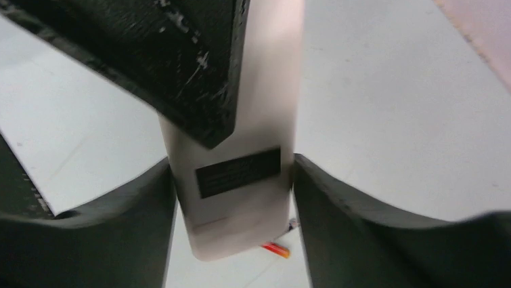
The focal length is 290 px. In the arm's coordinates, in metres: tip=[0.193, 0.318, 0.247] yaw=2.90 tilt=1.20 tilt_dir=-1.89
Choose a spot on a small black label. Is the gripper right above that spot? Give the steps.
Small black label: at (232, 174)
Where the gripper would land: (234, 160)
Error right in the picture: about -0.006 m
Error up in the picture: about -0.012 m
Picture right, in the arm's axes = (cos(yaw), sin(yaw)) = (cos(2.90), sin(2.90)) = (-0.971, 0.239)
Picture up, in the arm's axes = (-sin(yaw), cos(yaw)) = (-0.239, -0.971)
Move = error right * picture right + error up * picture up = -0.006 * (-0.971, 0.239) + (-0.012) * (-0.239, -0.971) = (0.009, 0.010) m
New position = tip + move = (0.193, 0.318) + (0.009, 0.010) = (0.202, 0.328) m
Distance to move = sqrt(0.009^2 + 0.010^2) = 0.013 m
Lined up (within 0.02 m)? 0.013 < 0.02, so yes
